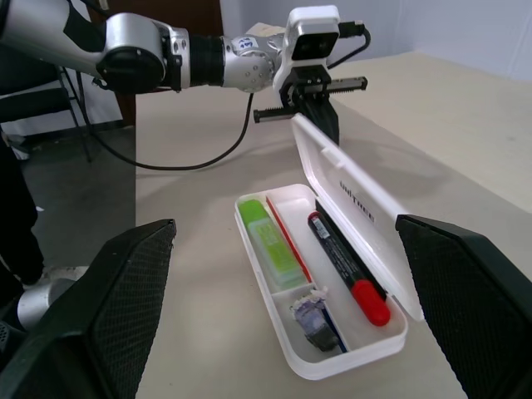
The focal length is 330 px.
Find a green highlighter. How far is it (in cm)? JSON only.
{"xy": [285, 270], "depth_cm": 28.0}
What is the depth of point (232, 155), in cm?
46.7
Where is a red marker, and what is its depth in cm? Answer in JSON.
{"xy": [376, 309], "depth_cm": 24.3}
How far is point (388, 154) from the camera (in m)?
0.458
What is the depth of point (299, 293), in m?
0.263
